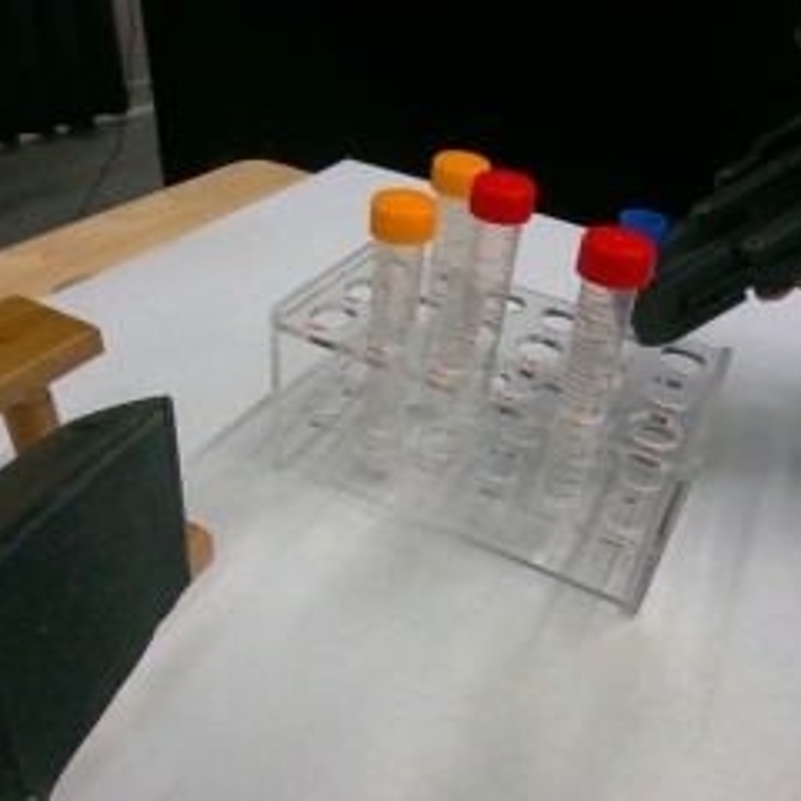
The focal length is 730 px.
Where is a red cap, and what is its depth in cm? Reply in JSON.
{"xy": [615, 248], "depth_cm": 20.0}
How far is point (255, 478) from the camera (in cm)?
29.2
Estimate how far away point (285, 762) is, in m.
0.203
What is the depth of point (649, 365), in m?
0.264
